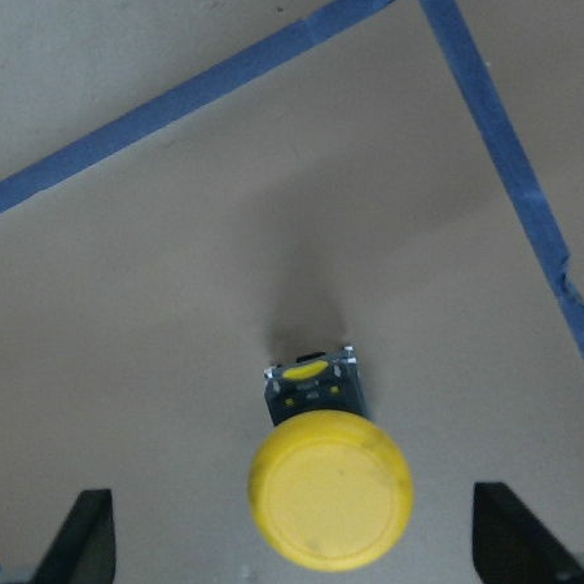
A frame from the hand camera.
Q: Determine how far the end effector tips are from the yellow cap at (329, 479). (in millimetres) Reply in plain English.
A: Measured at the fingertips, my distance to the yellow cap at (329, 479) is 14 mm.
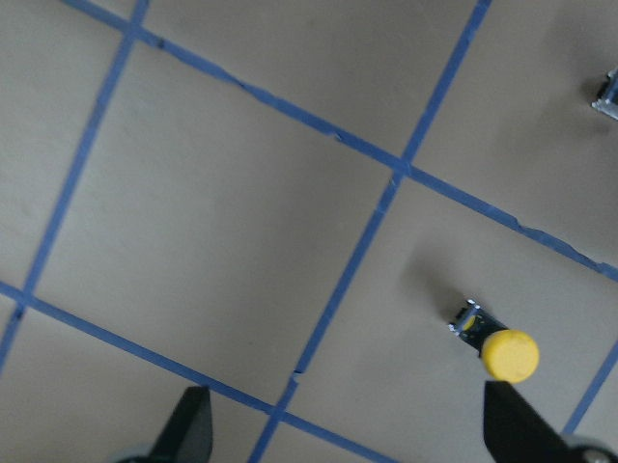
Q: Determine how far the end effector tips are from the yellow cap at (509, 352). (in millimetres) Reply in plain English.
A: Measured at the fingertips, my distance to the yellow cap at (509, 352) is 202 mm.
